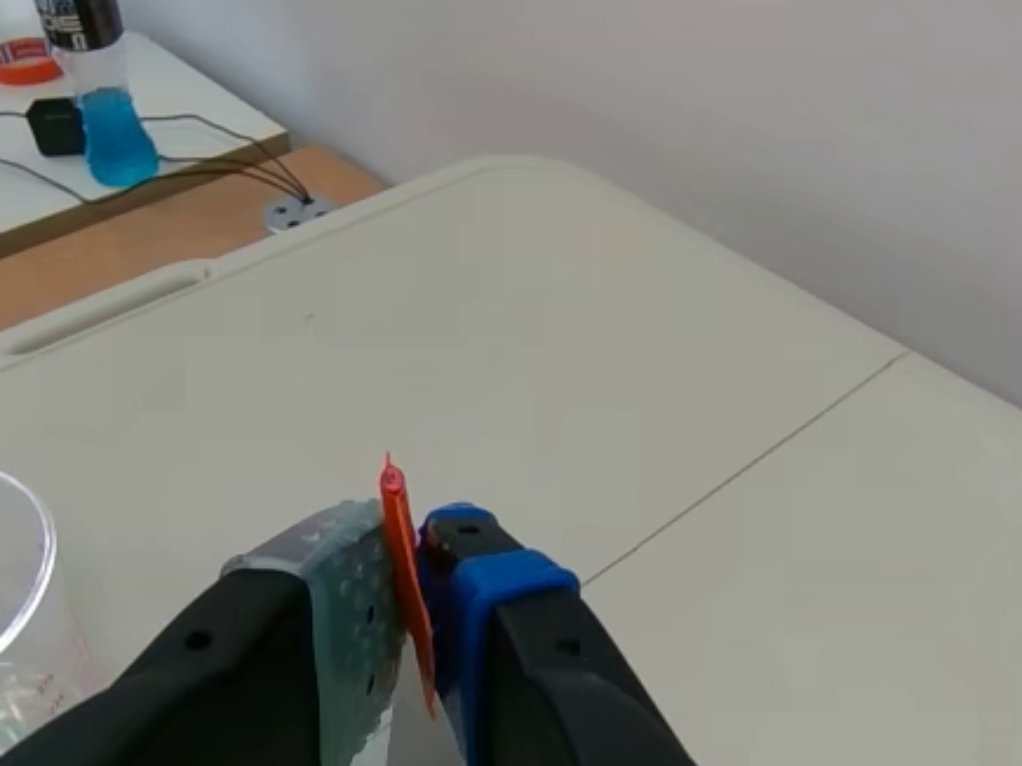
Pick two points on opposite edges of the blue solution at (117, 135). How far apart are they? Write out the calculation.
Physical span ≈ 5.9 cm
Opposite edges: (88, 150), (140, 124)
Span in pixels = √((140 - 88)² + (150 - 124)²) = 58 px
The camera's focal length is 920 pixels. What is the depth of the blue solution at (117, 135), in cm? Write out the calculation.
Depth = focal length · physical span / span in pixels = 920 · 5.9 / 58 = 93.6 cm
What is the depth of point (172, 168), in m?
0.942
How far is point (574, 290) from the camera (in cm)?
45.3
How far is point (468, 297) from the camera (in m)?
0.450
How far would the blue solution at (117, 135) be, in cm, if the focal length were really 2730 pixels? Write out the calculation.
Depth = focal length · physical span / span in pixels = 2730 · 5.9 / 58 = 277.7 cm
